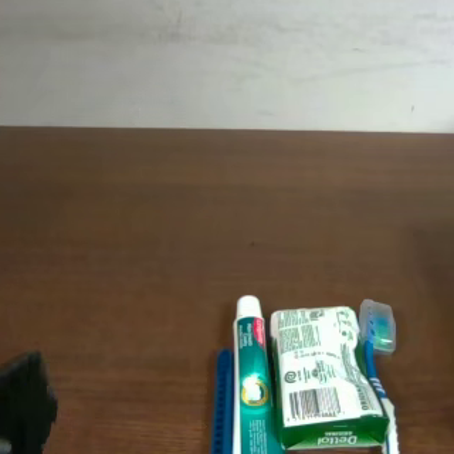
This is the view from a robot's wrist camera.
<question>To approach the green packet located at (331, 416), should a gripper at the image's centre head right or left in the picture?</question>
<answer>right</answer>
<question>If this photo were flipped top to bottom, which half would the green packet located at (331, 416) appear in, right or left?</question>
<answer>right</answer>
